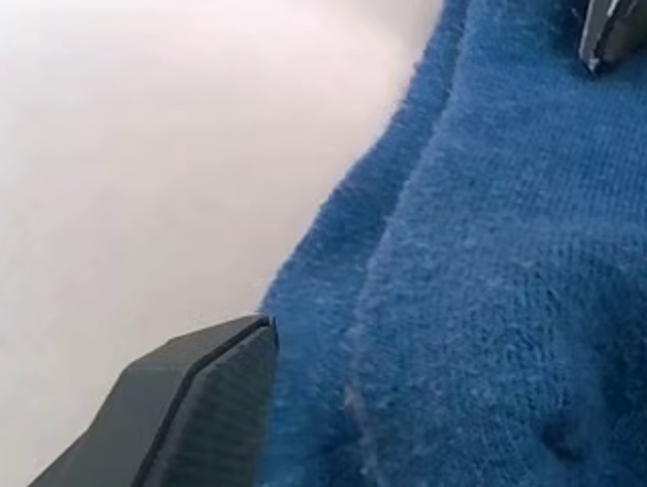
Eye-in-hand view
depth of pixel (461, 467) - 8.9 centimetres.
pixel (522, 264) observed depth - 10.3 centimetres.
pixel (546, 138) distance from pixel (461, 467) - 6.4 centimetres.
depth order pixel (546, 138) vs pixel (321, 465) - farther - Pixel (546, 138).
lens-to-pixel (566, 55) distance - 14.4 centimetres.
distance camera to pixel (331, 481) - 10.8 centimetres.
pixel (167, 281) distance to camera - 16.6 centimetres.
